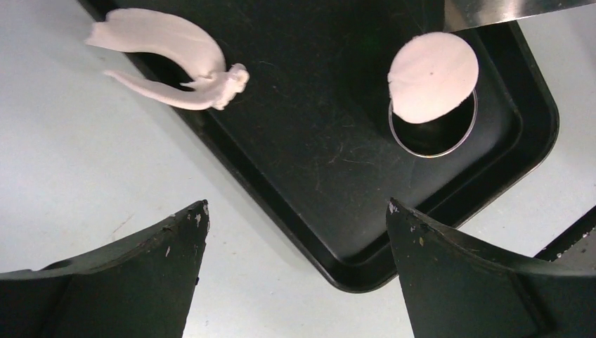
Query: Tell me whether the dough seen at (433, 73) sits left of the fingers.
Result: No.
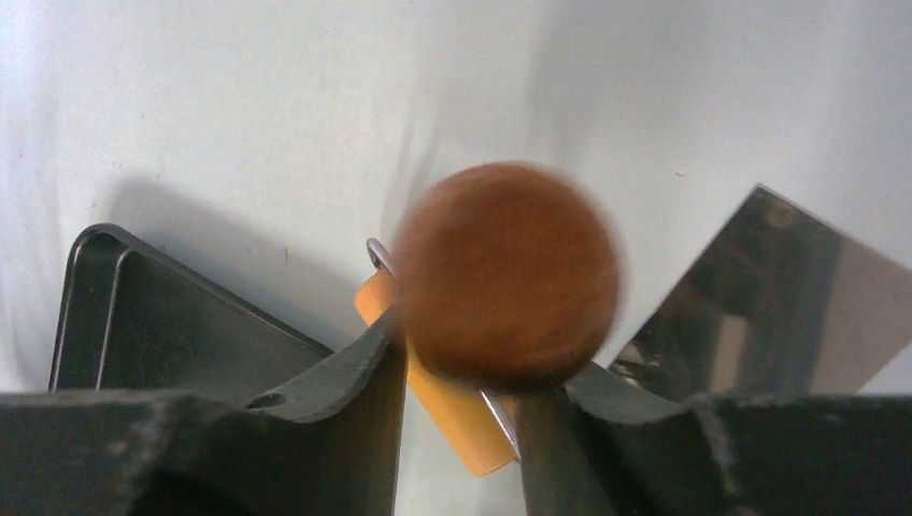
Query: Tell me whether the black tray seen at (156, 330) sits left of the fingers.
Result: Yes.
